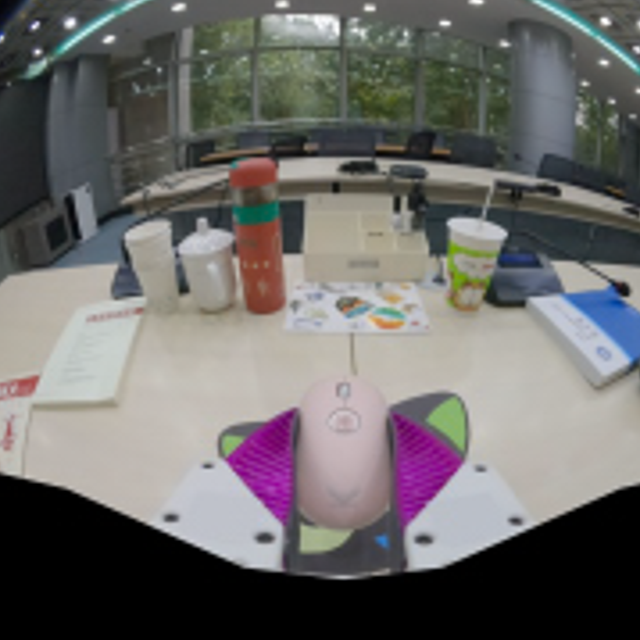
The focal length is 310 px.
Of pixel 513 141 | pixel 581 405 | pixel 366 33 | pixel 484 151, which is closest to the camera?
pixel 581 405

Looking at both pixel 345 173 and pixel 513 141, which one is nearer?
pixel 345 173

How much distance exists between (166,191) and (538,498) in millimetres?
1890

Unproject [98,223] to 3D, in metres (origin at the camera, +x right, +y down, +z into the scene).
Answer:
(-3.587, -1.429, 3.854)

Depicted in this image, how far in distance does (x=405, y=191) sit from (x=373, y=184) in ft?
0.539

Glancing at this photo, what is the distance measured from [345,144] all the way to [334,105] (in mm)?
2582

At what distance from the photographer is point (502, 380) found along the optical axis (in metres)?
0.330

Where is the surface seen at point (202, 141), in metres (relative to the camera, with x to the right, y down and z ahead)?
(-1.949, -2.787, 4.139)

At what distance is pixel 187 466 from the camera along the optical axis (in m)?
0.259

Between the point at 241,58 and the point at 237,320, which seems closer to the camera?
the point at 237,320

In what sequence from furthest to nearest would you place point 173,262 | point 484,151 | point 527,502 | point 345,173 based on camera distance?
point 484,151 > point 345,173 > point 173,262 > point 527,502

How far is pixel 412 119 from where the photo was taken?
4225mm

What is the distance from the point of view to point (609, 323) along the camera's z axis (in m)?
0.351

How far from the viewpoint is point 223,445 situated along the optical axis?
281mm

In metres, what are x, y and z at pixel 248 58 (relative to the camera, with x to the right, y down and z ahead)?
(-1.227, -3.991, 3.473)

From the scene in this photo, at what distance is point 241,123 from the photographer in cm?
413.2

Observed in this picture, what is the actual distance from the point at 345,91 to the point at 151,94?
3.209 metres

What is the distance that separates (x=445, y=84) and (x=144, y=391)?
5.760 meters

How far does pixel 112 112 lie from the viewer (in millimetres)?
3444

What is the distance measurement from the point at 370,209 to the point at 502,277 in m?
0.280

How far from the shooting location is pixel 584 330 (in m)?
0.348

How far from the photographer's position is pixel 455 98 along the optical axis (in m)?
3.937

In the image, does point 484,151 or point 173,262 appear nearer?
point 173,262
